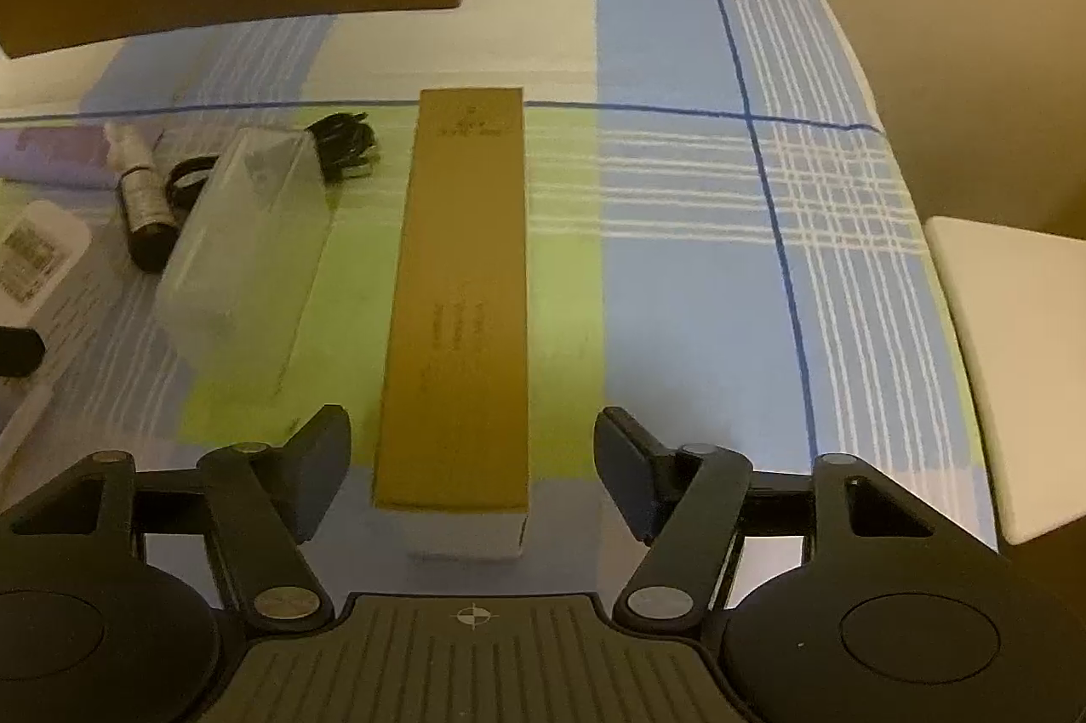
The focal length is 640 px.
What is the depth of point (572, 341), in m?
0.224
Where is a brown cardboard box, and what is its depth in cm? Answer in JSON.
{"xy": [453, 467], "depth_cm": 12.9}
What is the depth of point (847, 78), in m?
0.298
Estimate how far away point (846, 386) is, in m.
0.204
